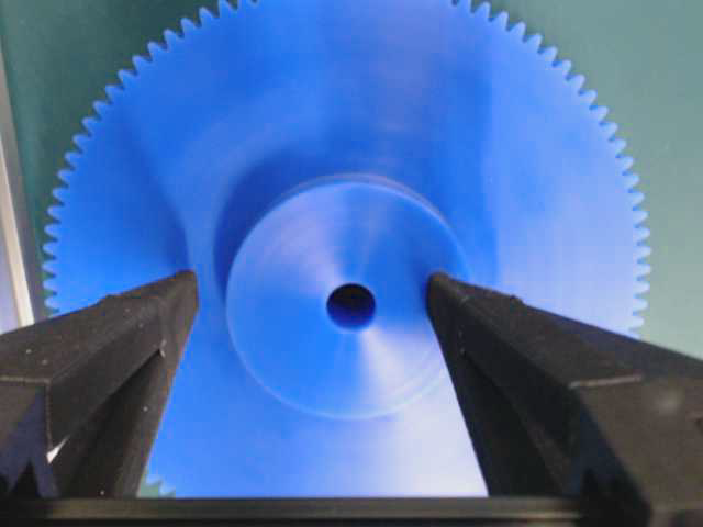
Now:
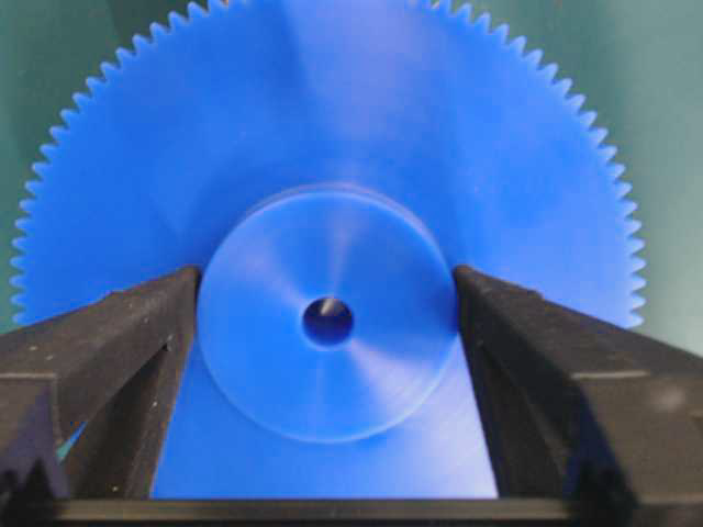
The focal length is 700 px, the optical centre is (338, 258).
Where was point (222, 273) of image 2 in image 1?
moved
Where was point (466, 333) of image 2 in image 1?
on the gripper
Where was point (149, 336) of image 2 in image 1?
on the gripper
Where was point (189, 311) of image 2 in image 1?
moved
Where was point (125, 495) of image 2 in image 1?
on the gripper
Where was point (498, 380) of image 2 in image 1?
on the gripper
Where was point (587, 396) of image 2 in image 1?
on the gripper
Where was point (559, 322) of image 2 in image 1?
on the gripper
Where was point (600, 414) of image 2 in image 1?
on the gripper
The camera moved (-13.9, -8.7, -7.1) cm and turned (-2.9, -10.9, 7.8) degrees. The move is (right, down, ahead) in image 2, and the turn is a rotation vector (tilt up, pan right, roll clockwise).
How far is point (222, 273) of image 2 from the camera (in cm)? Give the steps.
Same point in image 1: it moved, so can't triangulate
Depth ≈ 16.5 cm
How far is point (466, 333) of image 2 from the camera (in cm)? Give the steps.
Same point in image 1: it moves with the camera, so can't triangulate
Depth ≈ 15.0 cm
